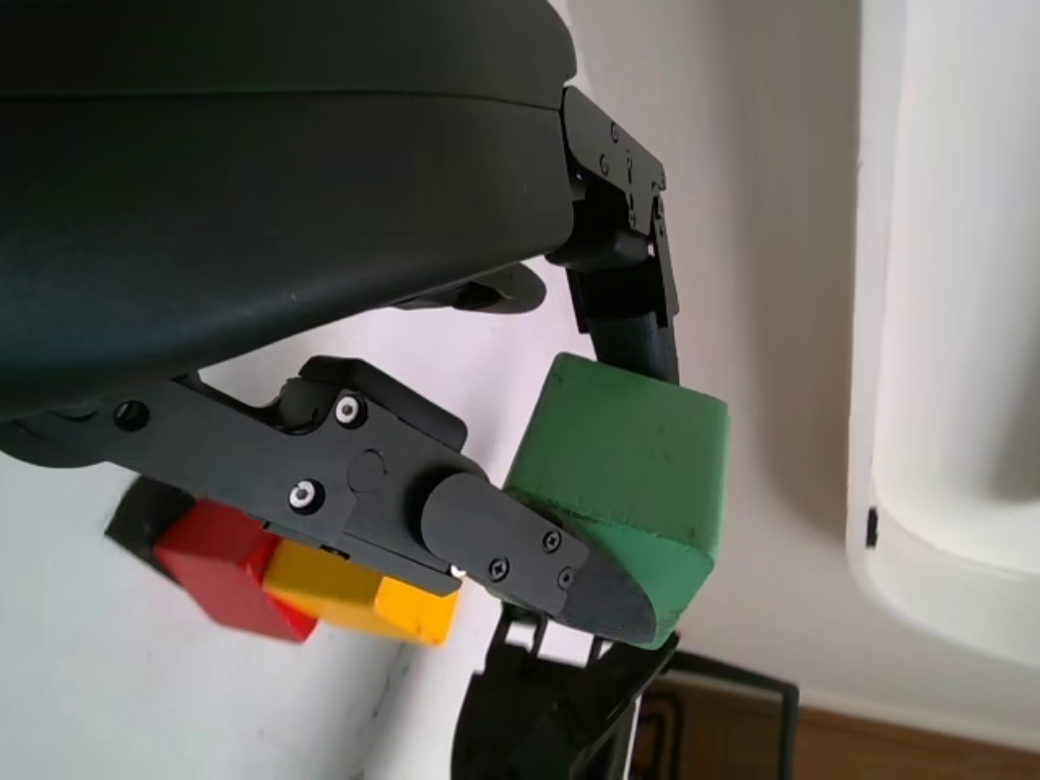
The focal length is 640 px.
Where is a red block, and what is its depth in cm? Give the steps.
Location: (215, 551)
Endpoints: (186, 515), (302, 640)
Size in the image = √((302 - 186)² + (640 - 515)²) = 171 px
Physical size ≈ 6.0 cm
Depth = focal length × physical size / size in the image = 640 × 6.0 / 171 = 22.5 cm
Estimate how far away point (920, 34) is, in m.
0.445
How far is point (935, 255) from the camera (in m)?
0.577
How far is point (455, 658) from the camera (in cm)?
41.2
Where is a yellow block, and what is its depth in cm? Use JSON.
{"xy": [319, 584], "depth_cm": 19.7}
